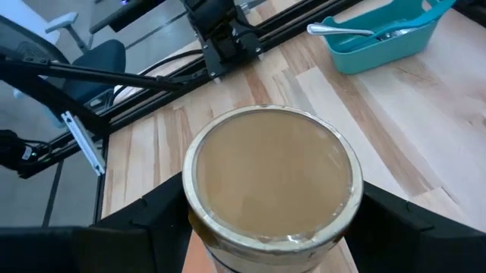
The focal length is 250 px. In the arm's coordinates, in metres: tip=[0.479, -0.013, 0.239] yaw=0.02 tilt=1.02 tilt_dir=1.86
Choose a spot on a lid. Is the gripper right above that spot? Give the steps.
Lid: pixel (273, 174)
Going straight down, the gripper lands at: (267, 179)
Gap right in the image ≈ 0.010 m
Gap up in the image ≈ -0.009 m, after correcting for the viewing angle (in raw pixels, the point is above the landing spot)
Image right, in the arm's axes = (cos(yaw), sin(yaw)) = (cos(0.02), sin(0.02)) = (1.000, 0.020)
Image up, in the arm's axes = (-sin(yaw), cos(yaw)) = (-0.020, 1.000)
Move = gap right × image right + gap up × image up = 0.010 × (1.000, 0.020) + (-0.009) × (-0.020, 1.000) = (0.010, -0.009) m
New position = tip + move = (0.479, -0.013) + (0.010, -0.009) = (0.489, -0.022) m
Distance to move = √(0.010² + (-0.009)²) = 0.013 m
Lined up (within 0.02 m)? 0.013 < 0.02, so yes
